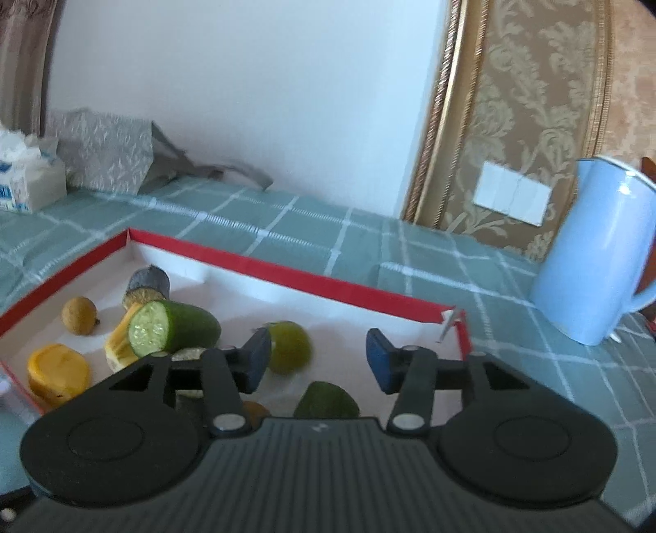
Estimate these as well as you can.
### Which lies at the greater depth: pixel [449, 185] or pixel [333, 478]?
pixel [449, 185]

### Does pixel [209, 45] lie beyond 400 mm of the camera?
Yes

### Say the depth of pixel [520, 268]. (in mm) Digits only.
438

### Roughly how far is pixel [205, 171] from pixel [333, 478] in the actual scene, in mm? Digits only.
617

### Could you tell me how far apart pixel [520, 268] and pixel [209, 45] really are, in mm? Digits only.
814

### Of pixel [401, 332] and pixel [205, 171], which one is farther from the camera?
pixel [205, 171]

